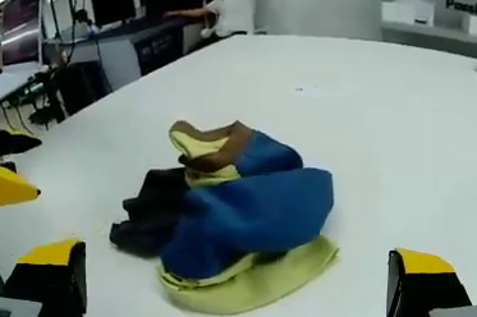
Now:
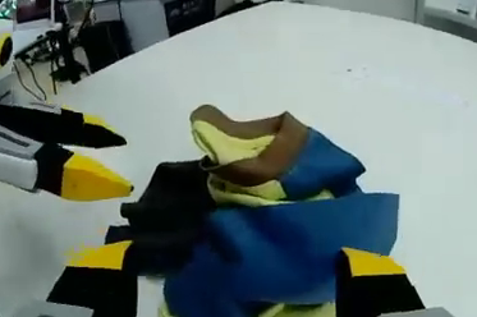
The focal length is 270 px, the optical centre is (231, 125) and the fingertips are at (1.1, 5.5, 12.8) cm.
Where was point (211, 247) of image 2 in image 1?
[190, 215]
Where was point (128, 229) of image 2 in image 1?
[128, 223]
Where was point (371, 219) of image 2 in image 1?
[305, 186]
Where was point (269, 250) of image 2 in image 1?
[232, 212]
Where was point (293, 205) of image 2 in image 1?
[244, 179]
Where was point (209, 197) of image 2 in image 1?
[186, 186]
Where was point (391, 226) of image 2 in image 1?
[327, 193]
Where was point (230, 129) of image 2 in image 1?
[199, 136]
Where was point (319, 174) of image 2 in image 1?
[262, 159]
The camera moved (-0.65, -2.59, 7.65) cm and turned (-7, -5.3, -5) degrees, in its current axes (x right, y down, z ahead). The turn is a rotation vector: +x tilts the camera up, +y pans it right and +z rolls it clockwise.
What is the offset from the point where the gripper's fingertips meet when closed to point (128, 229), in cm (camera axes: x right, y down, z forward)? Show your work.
Same point in image 1: (128, 223)
Lens distortion: large, but it has little effect on this depth
Corrected for the turn = (128, 223) rotated by (7, 5.3, 5) degrees = (152, 177)
Disparity in y = 177 - 229 = -52 px
Pixels from centre = 177 - 125 = 52 px
Depth = (focal length * move down - pixels from centre * move ahead) / disparity = (270 * (-2.59) - 52 * 7.65) / (-52) = (-699.3 - 397.8) / (-52) = -1097.1 / (-52) = 21.1 cm
Right of the camera ~ -9.0 cm
Down from the camera ~ 9.1 cm
From the fingertips = (right, down, depth) - fingertips = (-9.0, 9.1, 21.1) - (1.1, 5.5, 12.8) = (-10.1, 3.6, 8.3) cm
Between the fingers? no
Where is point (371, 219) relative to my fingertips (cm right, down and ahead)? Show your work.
Same point in image 1: (305, 186)
Lens distortion: too large to triangulate
Depth ~ 13.9 cm
Right of the camera ~ 8.3 cm
Down from the camera ~ 5.6 cm
From the fingertips = (right, down, depth) - fingertips = (8.3, 5.6, 13.9) - (1.1, 5.5, 12.8) = (7.2, 0.1, 1.1) cm
Between the fingers? no
